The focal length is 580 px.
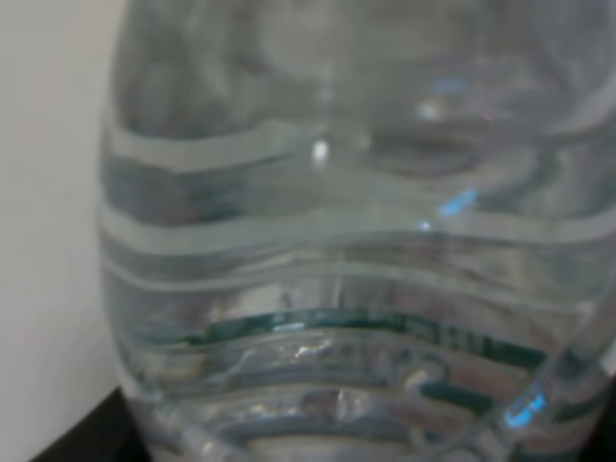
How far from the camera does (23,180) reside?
0.862 ft

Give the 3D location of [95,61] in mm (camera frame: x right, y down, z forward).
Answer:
(-108, -89, 300)

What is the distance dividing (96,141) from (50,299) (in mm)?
80

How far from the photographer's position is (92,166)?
0.27m

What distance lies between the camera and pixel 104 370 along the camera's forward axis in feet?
0.72

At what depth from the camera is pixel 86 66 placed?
11.74 inches

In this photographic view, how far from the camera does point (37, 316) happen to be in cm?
23.0

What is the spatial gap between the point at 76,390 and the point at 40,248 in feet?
0.21

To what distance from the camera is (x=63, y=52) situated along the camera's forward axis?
304 millimetres

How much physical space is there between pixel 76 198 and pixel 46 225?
17mm

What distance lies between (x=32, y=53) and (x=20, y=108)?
1.49 inches

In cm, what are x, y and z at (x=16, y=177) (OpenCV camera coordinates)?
(-13.0, -2.6, 26.4)

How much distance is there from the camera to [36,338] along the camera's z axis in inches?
8.86

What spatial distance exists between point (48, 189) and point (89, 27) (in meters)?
0.10

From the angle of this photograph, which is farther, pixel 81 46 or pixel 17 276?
pixel 81 46

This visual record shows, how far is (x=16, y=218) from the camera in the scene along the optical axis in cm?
25.3

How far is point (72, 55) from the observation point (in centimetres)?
30.3

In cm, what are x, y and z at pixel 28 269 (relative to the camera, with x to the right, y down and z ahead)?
(-11.4, 1.5, 24.0)
